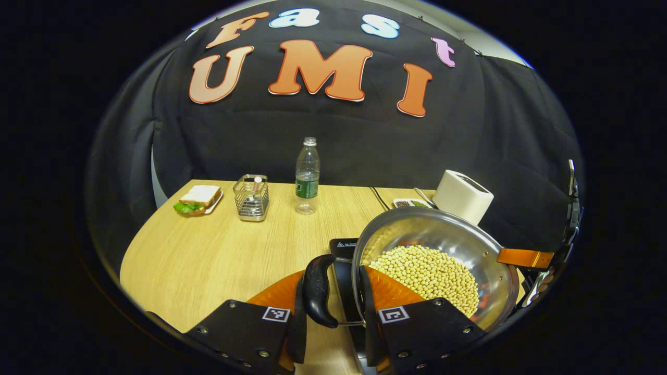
Prompt: Give a pixel on a steel pot, and its distance along the optical axis in millimetres. If it isn't there, say "null".
Response: [443, 234], 229 millimeters

Prompt: For the log: distance between the wooden table at [208, 255] and the surface at [325, 178]? If it isn't there, say "null".
Response: Roughly 567 millimeters

Prompt: The surface at [240, 113]: more than 1000 millimeters from the lens or not?
Response: No

Prompt: At what distance from the camera does the surface at [449, 222] appear?
Response: Roughly 225 millimeters

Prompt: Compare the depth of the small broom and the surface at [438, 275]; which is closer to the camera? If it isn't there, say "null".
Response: null

